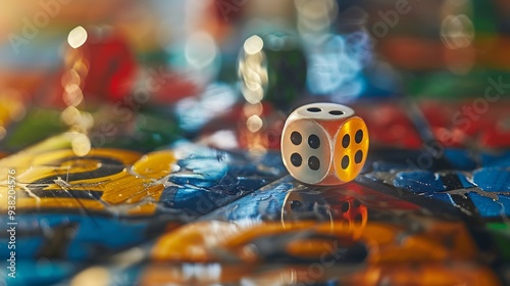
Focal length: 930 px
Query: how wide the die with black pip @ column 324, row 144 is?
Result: 0.7 inches
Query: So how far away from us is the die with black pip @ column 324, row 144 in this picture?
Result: 8.4 inches
